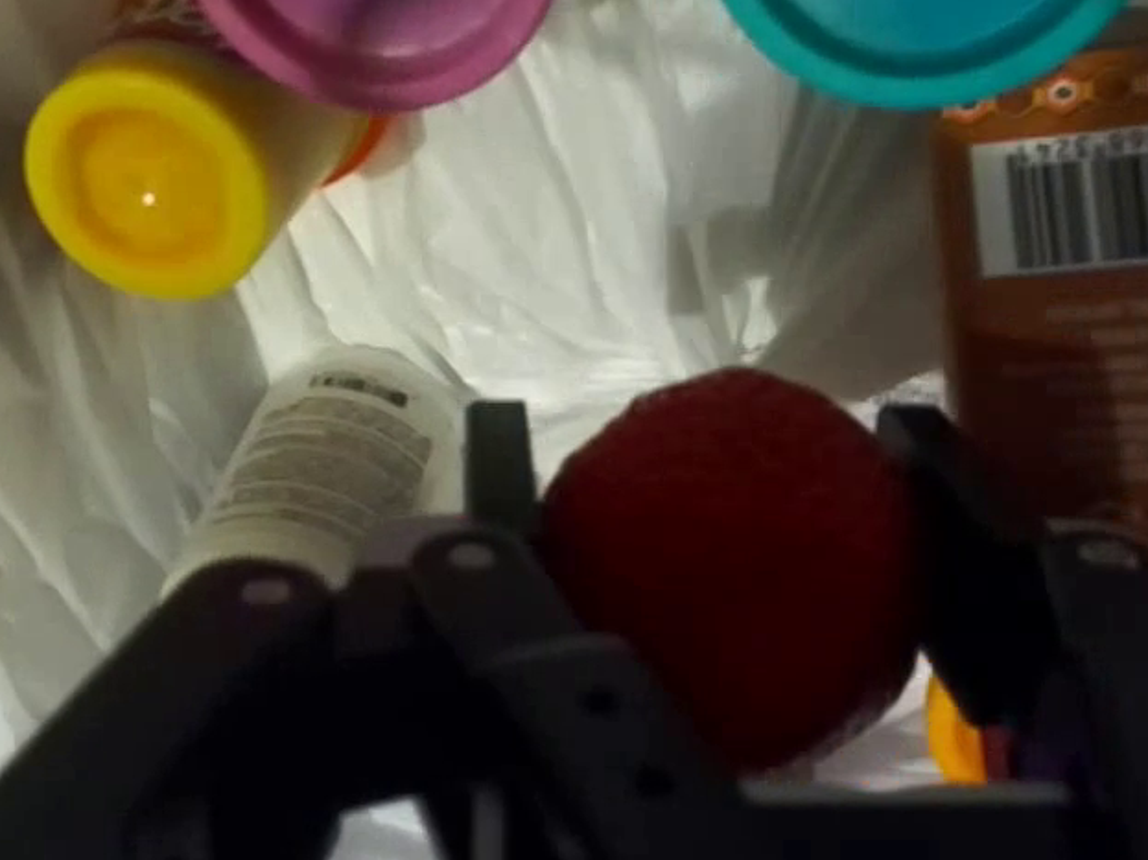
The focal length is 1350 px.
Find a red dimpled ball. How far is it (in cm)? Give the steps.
Pixel: (730, 527)
Opposite edges: (616, 418), (896, 695)
Size in the image = √((896 - 616)² + (695 - 418)²) = 394 px
Real size ≈ 4.2 cm
Depth = focal length · real size / size in the image = 1350 · 4.2 / 394 = 14.4 cm
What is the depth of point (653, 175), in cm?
23.3
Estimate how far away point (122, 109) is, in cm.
19.2
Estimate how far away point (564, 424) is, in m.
0.267
